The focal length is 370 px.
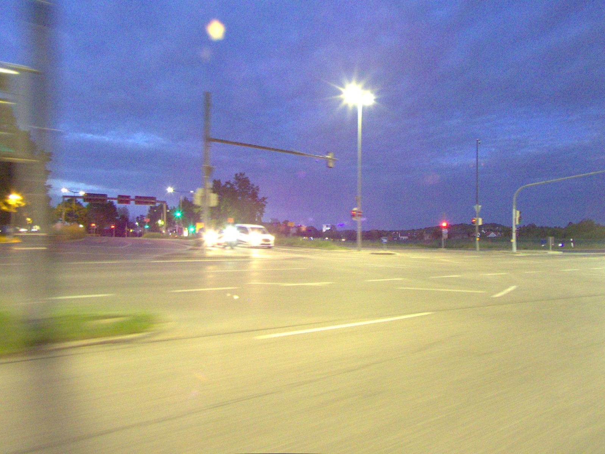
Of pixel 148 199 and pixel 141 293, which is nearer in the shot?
pixel 141 293

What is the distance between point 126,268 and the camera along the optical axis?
1239cm

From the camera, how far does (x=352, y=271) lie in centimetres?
1390

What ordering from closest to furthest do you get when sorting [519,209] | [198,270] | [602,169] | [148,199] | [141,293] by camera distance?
[141,293], [198,270], [602,169], [519,209], [148,199]

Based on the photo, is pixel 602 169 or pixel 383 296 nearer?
pixel 383 296

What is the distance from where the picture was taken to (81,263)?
13.0 m

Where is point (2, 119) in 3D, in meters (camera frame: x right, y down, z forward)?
(-3.70, -1.28, 4.40)

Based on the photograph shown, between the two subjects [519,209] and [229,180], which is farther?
[229,180]

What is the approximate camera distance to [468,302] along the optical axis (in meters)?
8.30

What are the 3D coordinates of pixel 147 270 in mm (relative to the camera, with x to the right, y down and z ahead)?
(-5107, 1366, 11979)

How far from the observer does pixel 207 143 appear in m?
18.7

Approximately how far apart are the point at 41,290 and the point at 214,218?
2834 inches

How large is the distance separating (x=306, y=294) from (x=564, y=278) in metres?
10.6

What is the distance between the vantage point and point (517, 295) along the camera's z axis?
9.64 meters

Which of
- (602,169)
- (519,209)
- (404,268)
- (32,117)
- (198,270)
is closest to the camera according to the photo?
(32,117)

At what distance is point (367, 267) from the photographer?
50.5ft

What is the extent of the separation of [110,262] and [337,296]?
31.7ft

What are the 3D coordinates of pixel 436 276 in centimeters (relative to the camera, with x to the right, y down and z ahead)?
(458, 164, 1303)

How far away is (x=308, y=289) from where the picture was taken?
9137 millimetres

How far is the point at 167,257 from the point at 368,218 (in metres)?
16.0

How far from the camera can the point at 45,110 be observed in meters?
4.72

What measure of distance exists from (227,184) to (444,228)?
1727 inches

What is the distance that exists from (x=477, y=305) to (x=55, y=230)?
25.5ft
